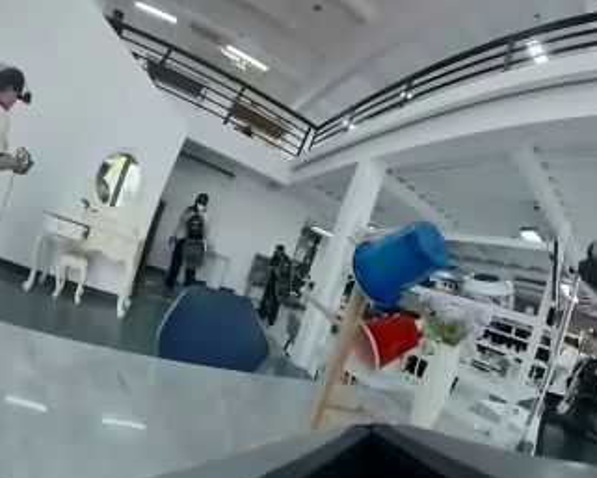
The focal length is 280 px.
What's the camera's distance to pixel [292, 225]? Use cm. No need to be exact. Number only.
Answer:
609
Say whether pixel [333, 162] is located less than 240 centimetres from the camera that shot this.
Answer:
no
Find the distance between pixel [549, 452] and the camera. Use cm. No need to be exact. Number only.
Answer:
70
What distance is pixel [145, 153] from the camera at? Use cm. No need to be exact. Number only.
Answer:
299
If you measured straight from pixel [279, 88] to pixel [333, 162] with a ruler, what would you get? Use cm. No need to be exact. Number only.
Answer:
530
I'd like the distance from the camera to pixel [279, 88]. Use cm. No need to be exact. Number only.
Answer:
783
